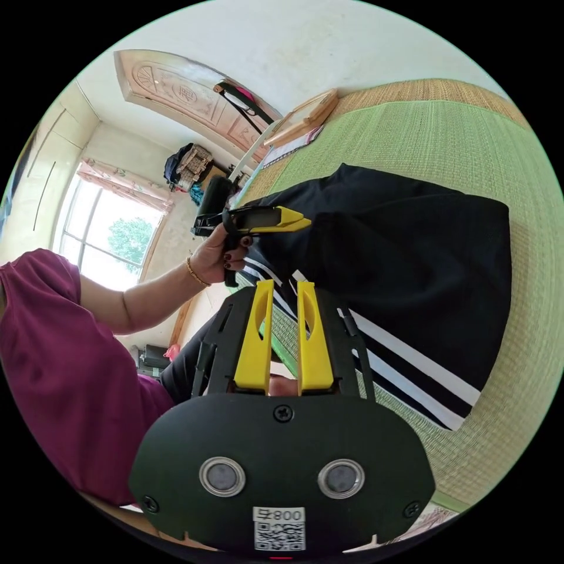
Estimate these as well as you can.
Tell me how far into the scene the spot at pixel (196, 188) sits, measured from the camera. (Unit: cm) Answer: 200.2 cm
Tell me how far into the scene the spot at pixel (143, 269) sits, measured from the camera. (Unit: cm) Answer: 260.6 cm
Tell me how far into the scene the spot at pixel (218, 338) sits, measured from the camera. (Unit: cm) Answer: 7.4 cm
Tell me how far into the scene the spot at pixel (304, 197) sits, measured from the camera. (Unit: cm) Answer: 40.1 cm
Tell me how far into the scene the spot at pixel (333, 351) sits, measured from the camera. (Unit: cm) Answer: 7.1 cm
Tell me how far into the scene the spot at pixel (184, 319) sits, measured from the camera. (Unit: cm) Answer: 333.8 cm
